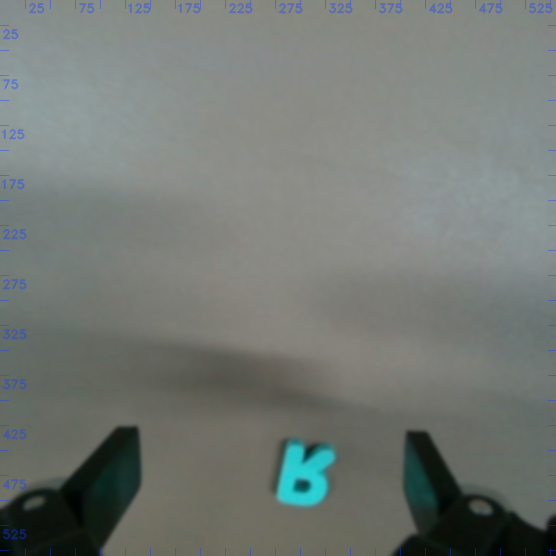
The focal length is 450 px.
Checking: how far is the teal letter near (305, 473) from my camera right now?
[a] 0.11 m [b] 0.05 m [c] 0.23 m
c
